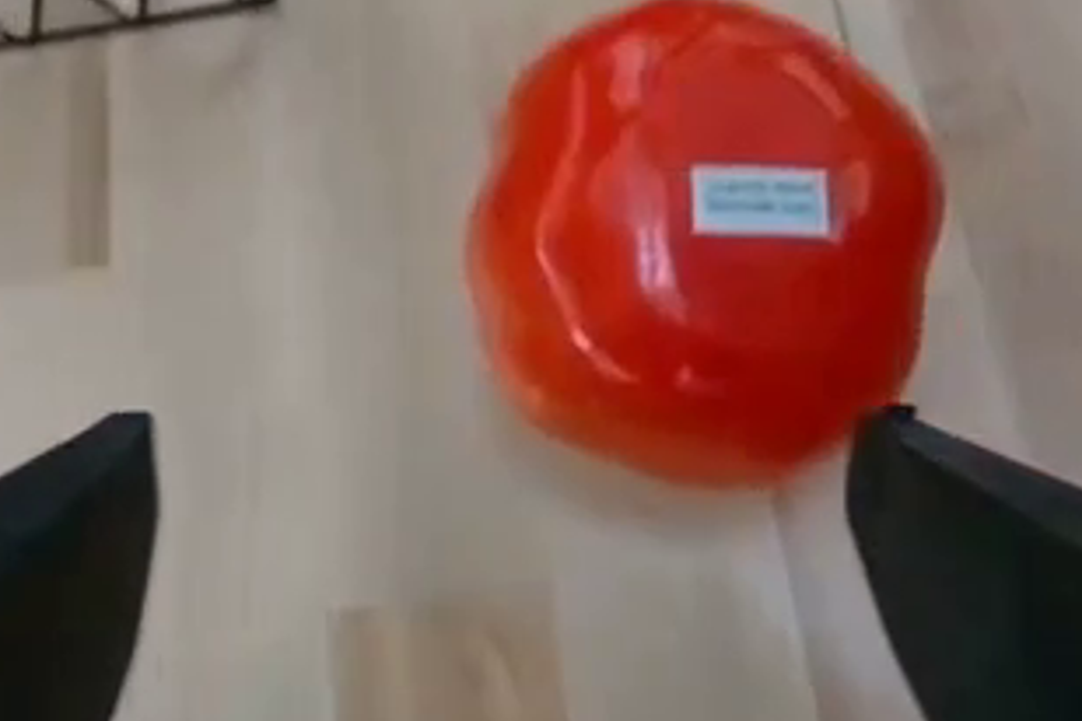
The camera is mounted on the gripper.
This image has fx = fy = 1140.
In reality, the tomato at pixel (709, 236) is 7cm wide.
